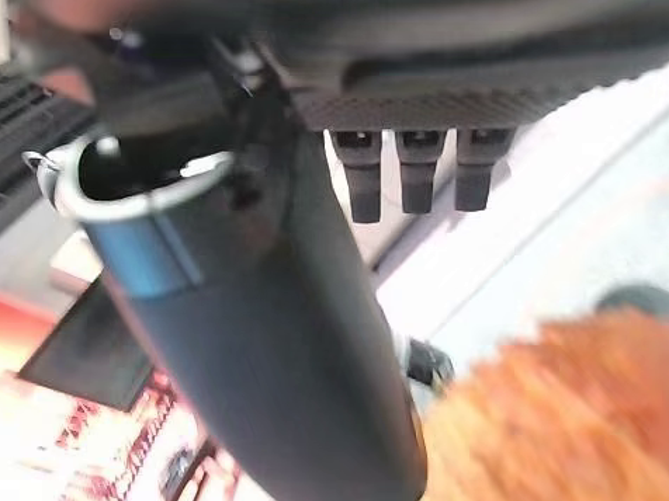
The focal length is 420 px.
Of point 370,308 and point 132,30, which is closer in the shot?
point 132,30

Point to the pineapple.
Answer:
[605, 459]

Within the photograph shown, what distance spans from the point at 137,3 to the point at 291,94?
0.02 m

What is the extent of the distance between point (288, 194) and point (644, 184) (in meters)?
0.26

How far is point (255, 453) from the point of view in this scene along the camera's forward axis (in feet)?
0.23

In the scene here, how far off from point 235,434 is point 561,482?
0.317 feet

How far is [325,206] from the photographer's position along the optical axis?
0.06m

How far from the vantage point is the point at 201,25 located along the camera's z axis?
1.83 inches

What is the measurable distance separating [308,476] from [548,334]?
0.339ft

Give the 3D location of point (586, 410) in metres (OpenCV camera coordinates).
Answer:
(0.073, 0.046, 0.115)

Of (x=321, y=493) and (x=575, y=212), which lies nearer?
(x=321, y=493)

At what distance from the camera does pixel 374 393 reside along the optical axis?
7.2 centimetres

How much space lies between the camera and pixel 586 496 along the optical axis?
0.352ft

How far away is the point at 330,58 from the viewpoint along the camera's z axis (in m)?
0.05

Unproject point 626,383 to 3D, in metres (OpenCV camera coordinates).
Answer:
(0.086, 0.039, 0.117)

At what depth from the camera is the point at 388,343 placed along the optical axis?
78 millimetres

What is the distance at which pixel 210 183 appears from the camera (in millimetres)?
50

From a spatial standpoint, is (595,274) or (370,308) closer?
(370,308)
